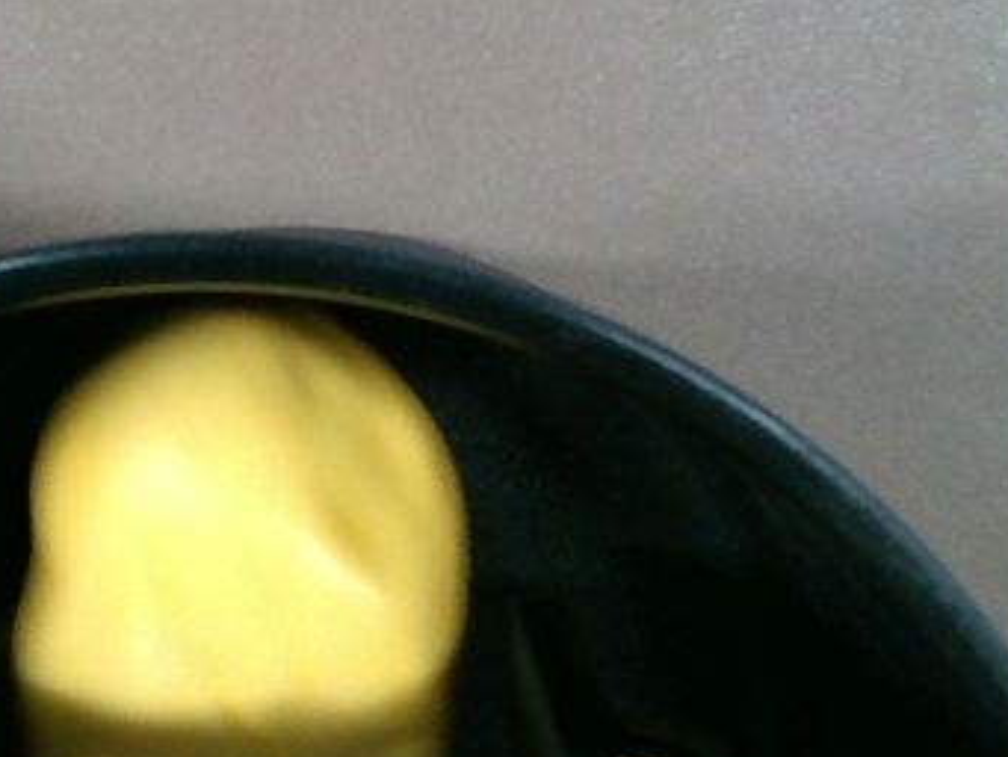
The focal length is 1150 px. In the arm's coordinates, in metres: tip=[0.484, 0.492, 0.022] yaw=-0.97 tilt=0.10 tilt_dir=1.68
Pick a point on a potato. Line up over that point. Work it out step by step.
Potato: at (243, 628)
Spot straight below the gripper: (269, 648)
Gap right in the image ≈ 0.002 m
Gap up in the image ≈ 0.018 m
Image right, in the arm's axes = (cos(yaw), sin(yaw)) = (cos(-0.97), sin(-0.97)) = (0.565, -0.825)
Image up, in the arm's axes = (-sin(yaw), cos(yaw)) = (0.825, 0.565)
Move = gap right · image right + gap up · image up = 0.002 · (0.565, -0.825) + 0.018 · (0.825, 0.565) = (0.016, 0.009) m
Goal = tip + move = (0.484, 0.492) + (0.016, 0.009) = (0.500, 0.501) m
Distance to move = √(0.016² + 0.009²) = 0.018 m
Already lined up (within 0.02 m)? 0.018 < 0.02, so yes
